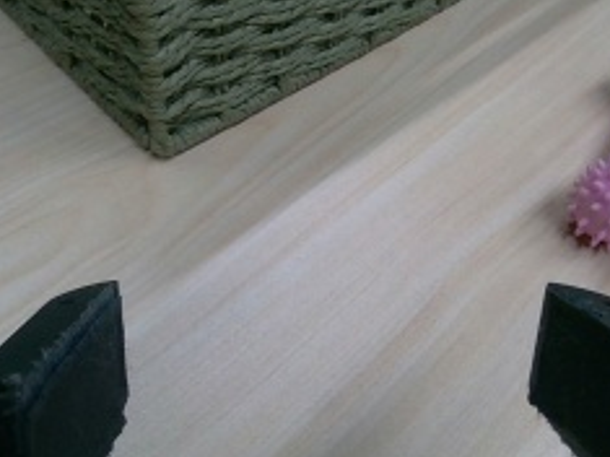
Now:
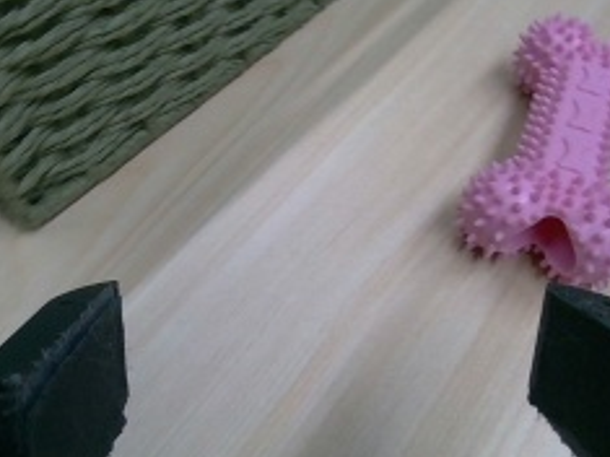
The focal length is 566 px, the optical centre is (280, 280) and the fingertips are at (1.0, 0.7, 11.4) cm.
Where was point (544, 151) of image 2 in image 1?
out of view
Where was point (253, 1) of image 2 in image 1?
out of view
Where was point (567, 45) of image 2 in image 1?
out of view
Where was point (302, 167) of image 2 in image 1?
[417, 143]
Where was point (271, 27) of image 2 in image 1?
[398, 16]
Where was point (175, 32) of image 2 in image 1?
out of view
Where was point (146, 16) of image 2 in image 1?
out of view
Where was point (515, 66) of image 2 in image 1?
out of view
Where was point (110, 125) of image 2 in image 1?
[251, 74]
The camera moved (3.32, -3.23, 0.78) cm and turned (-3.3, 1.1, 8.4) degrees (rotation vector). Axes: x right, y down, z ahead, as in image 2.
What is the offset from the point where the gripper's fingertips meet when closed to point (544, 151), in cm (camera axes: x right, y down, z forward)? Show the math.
Same point in image 1: out of view, so can't triangulate
Depth ~ 18.8 cm
Right of the camera = (x - centre x) * depth / focal length = (544 - 280) * 18.8 / 566 = 8.8 cm
Down from the camera = (y - centre y) * depth / focal length = (151 - 280) * 18.8 / 566 = -4.3 cm
From the fingertips = (right, down, depth) - fingertips = (8.8, -4.3, 18.8) - (1.0, 0.7, 11.4) = (7.8, -5.0, 7.4) cm
If I closed now, would that point be between the fingertips? no
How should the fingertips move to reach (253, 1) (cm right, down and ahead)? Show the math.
Same point in image 1: out of view, so can't triangulate
Depth ~ 21.8 cm
Right of the camera ~ -1.1 cm
Down from the camera ~ -10.9 cm
From the fingertips = (right, down, depth) - fingertips = (-1.1, -10.9, 21.8) - (1.0, 0.7, 11.4) = (-2.1, -11.6, 10.4) cm
If I closed now, would that point be between the fingertips? no
